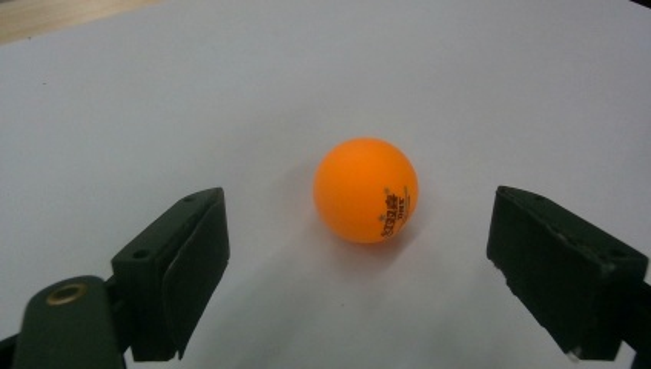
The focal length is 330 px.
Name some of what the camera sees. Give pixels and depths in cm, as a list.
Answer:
- orange table tennis ball [366, 189]: 11.2 cm

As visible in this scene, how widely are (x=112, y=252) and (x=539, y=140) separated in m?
0.21

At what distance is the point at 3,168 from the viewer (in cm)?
14.8

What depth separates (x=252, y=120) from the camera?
175 mm

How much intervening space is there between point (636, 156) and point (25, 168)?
30.5 centimetres

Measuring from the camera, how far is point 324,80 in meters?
0.20

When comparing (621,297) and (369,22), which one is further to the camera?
(369,22)

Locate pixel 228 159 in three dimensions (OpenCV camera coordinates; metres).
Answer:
(-0.047, -0.012, 0.159)

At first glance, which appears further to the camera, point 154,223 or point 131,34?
point 131,34

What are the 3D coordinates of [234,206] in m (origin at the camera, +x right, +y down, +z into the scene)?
(-0.040, 0.010, 0.145)

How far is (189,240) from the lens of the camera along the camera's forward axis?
0.07 metres

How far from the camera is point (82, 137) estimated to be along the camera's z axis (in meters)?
0.16

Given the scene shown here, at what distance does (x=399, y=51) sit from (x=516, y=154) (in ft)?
0.33

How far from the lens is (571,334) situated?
0.221 feet

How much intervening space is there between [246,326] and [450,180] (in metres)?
0.11

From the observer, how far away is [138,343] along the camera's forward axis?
0.07 metres

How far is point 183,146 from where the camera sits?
162 millimetres
